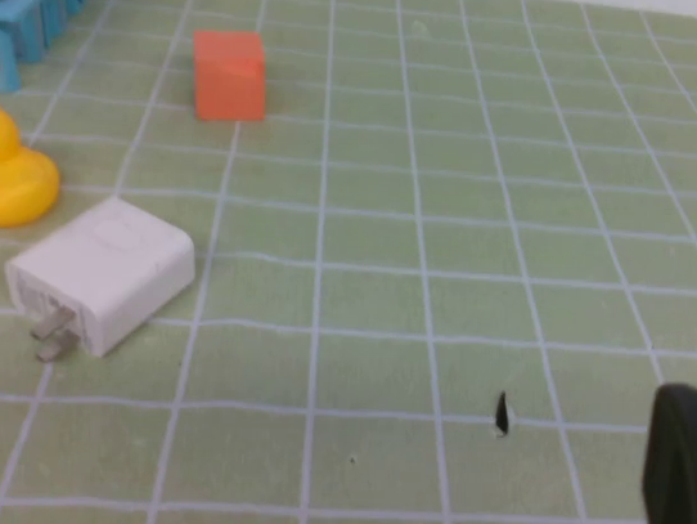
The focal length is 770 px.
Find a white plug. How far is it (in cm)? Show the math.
Pixel: (104, 272)
Endpoints: (67, 224), (134, 328)
Apparent span = sqrt((134 - 67)^2 + (328 - 224)^2) = 124 px
Physical span: about 5.1 cm
Distance = focal length * physical span / apparent span = 770 * 5.1 / 124 = 31.7 cm
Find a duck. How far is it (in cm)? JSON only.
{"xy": [23, 179], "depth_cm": 34.3}
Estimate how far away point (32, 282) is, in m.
0.29
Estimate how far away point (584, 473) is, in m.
0.29
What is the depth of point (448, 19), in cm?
57.8
